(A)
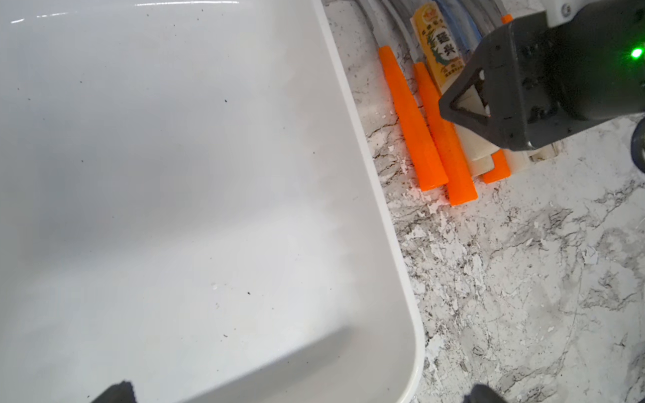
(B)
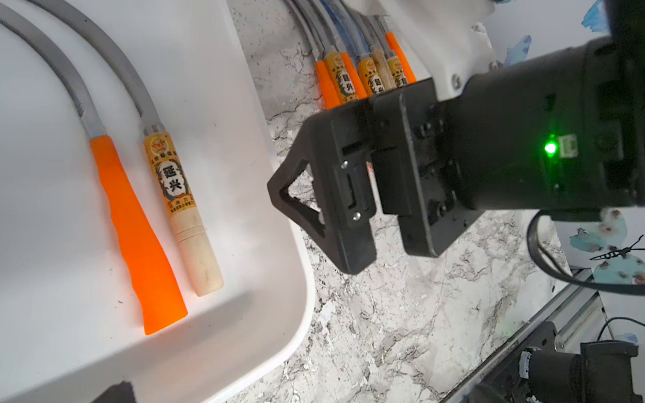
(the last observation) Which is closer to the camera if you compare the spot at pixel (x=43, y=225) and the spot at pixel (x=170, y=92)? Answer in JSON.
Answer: {"value": "spot at pixel (x=43, y=225)"}
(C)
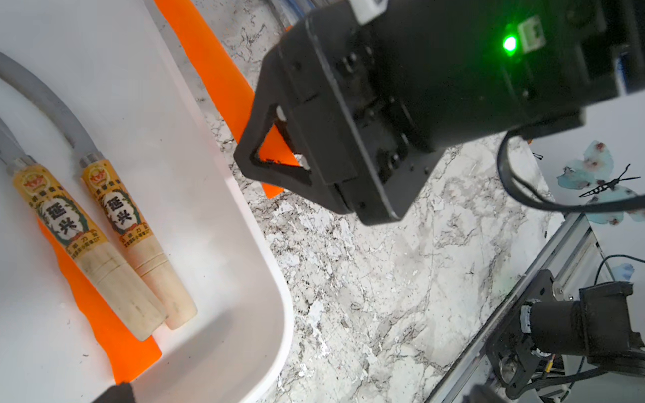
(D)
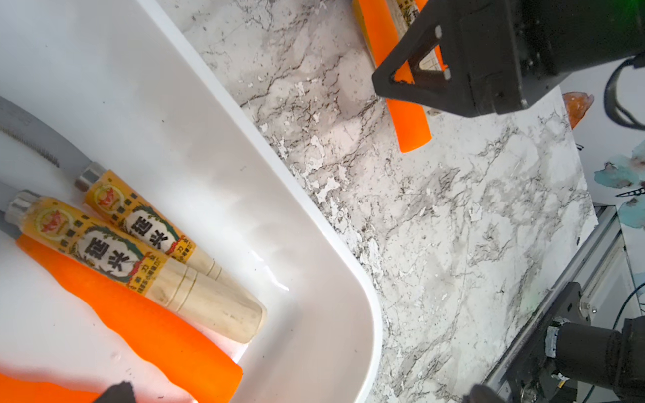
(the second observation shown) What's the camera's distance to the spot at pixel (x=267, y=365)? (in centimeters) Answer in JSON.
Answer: {"value_cm": 22.0}
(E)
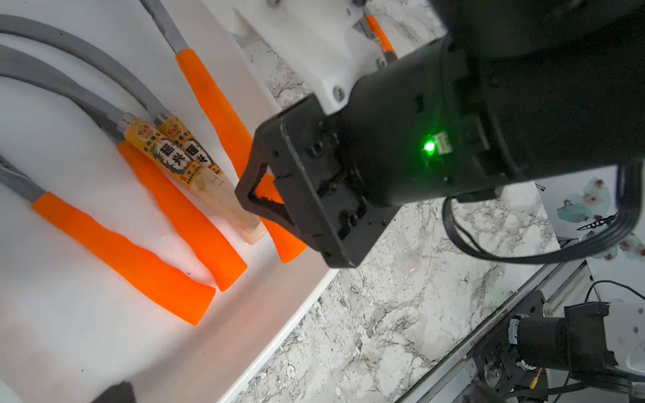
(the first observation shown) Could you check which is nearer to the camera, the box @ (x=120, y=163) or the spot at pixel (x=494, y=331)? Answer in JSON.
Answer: {"value": "box @ (x=120, y=163)"}
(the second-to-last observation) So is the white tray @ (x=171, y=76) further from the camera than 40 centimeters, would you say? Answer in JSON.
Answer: {"value": false}
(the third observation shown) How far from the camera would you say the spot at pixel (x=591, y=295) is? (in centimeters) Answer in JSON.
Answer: {"value_cm": 41.4}
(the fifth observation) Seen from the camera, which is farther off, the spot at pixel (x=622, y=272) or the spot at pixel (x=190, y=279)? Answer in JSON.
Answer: {"value": "spot at pixel (x=622, y=272)"}
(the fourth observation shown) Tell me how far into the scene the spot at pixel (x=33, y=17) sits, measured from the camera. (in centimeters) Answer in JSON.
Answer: {"value_cm": 17.5}
